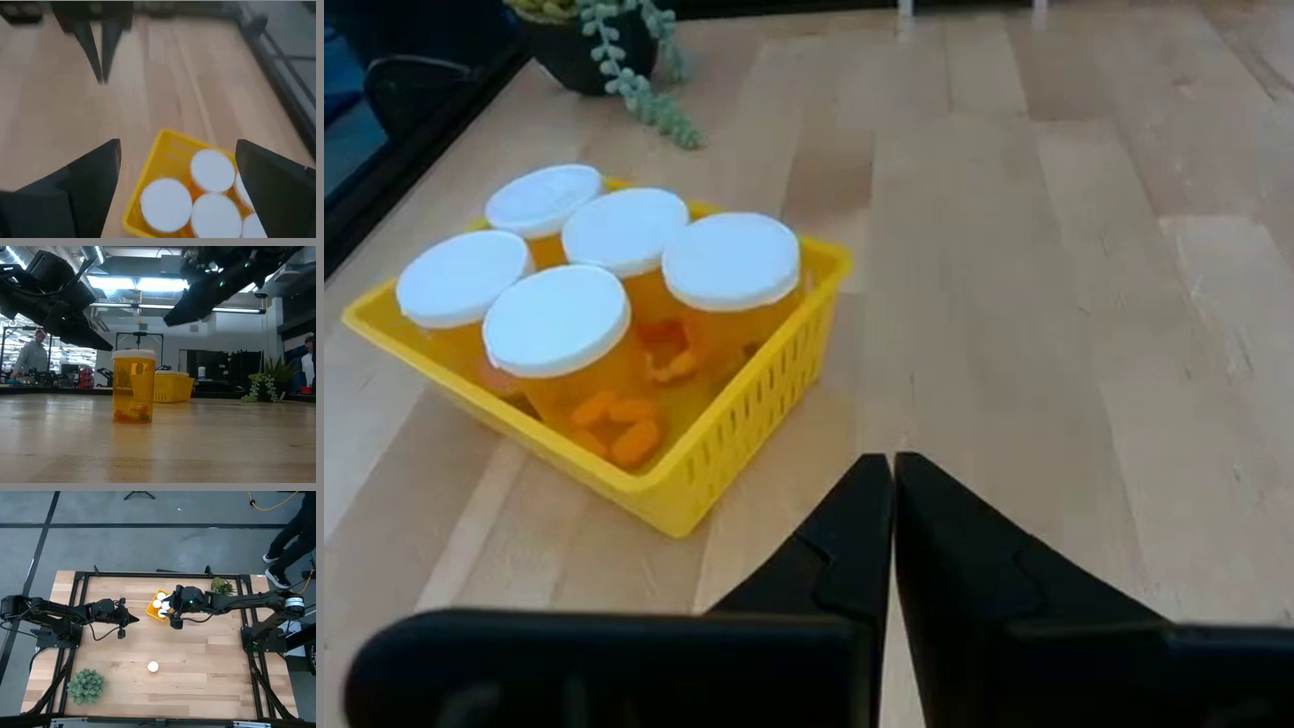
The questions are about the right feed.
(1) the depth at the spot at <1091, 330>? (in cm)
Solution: 27 centimeters.
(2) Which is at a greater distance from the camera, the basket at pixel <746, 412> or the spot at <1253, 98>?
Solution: The spot at <1253, 98>.
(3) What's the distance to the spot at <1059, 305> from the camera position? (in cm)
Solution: 28 centimeters.
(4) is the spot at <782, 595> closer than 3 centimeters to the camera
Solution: No.
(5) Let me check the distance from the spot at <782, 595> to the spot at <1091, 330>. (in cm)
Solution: 25 centimeters.
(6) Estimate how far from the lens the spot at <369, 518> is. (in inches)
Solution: 9 inches.
